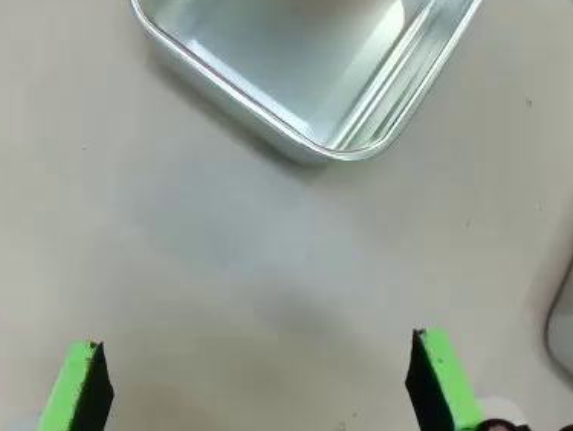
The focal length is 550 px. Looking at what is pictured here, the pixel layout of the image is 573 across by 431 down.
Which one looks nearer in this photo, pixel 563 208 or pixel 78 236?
pixel 78 236

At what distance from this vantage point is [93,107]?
0.245 m

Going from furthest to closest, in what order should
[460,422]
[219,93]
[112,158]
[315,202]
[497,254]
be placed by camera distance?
[497,254] > [315,202] > [112,158] > [219,93] > [460,422]

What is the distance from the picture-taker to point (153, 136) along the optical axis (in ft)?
0.821

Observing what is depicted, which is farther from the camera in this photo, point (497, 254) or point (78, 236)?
point (497, 254)

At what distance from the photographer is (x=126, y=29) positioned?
0.825 feet

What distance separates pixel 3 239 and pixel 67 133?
0.058 meters

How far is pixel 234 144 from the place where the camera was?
0.258m

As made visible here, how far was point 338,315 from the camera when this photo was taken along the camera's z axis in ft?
0.862

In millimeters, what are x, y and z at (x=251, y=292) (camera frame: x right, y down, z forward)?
(-16, 36, 254)

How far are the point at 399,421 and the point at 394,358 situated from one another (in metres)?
0.033

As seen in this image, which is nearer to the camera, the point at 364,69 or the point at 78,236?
the point at 78,236

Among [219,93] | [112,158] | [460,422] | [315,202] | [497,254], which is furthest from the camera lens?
[497,254]

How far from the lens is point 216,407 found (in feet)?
0.807

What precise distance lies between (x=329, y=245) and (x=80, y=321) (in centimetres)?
12.2

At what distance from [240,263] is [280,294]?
24 mm

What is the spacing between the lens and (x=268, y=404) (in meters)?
0.251

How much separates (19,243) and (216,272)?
0.304ft

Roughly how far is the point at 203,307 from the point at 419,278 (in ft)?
0.356

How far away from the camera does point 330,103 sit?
27.1 centimetres

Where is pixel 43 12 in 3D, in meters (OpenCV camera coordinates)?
(-0.119, -0.101, 0.242)

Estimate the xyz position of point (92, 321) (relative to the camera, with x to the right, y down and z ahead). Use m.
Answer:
(-0.087, 0.049, 0.237)

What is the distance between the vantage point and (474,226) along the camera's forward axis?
0.284m
